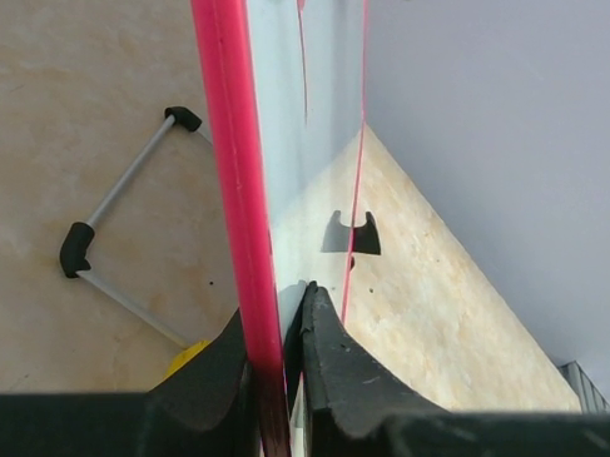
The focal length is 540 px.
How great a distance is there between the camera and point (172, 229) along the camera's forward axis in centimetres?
28.9

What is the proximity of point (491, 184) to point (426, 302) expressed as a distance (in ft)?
0.811

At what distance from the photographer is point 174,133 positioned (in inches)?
13.05

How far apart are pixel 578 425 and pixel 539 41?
2.112 ft

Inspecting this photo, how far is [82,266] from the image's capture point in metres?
0.229

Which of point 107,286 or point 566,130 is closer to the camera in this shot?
point 107,286

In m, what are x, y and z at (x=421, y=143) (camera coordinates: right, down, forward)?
(0.143, -0.106, 0.677)

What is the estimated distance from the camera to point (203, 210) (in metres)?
0.316

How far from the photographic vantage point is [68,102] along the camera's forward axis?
27.7 centimetres

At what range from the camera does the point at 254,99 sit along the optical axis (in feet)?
0.252

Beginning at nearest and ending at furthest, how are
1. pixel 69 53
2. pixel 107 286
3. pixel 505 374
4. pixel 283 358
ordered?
pixel 283 358
pixel 107 286
pixel 69 53
pixel 505 374

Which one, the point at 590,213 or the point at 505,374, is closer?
the point at 505,374

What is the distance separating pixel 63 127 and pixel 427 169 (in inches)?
19.94

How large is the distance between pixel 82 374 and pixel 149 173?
124 millimetres

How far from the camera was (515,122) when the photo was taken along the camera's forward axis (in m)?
0.639

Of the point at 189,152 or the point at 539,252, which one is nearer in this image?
the point at 189,152

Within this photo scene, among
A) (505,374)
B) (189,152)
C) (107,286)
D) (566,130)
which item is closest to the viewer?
(107,286)

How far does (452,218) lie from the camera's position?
0.712m

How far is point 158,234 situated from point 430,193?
48.9 cm

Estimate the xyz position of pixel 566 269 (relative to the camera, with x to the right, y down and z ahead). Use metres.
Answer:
(0.335, 0.053, 0.707)

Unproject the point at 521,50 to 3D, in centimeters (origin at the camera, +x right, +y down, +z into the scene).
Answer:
(23.7, -19.6, 60.3)

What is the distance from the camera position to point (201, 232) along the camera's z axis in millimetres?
307

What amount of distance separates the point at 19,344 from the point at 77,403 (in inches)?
7.47
